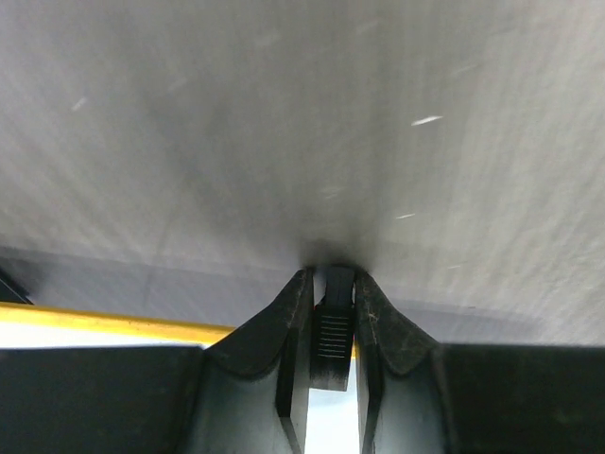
What distance is the ribbed black clip near <334, 331> from the camera at?
A) 0.070 meters
B) 0.039 meters
C) 0.230 meters
D) 0.127 meters
Answer: D
I'd like the distance from the camera to the spot at pixel <119, 63>.
A) 0.086 meters
B) 0.171 meters
Answer: A
Quick one: depth of the board near <33, 336>?
A) 0.163 meters
B) 0.490 meters
C) 0.094 meters
D) 0.282 meters
Answer: A
At what distance from the camera does the spot at pixel <17, 72> appear?
A) 0.091 meters
B) 0.042 meters
Answer: A
What's the camera depth reading for the spot at pixel <175, 229>?
A) 0.134 meters
B) 0.196 meters
C) 0.414 meters
D) 0.284 meters
Answer: A
In this picture, how far from the camera is the spot at pixel <592, 168>?
A) 0.184 meters
B) 0.091 meters
Answer: B
From the camera's point of view, is the spot at pixel <541, 83> more than 0.04 meters away?
A) No
B) Yes
Answer: B
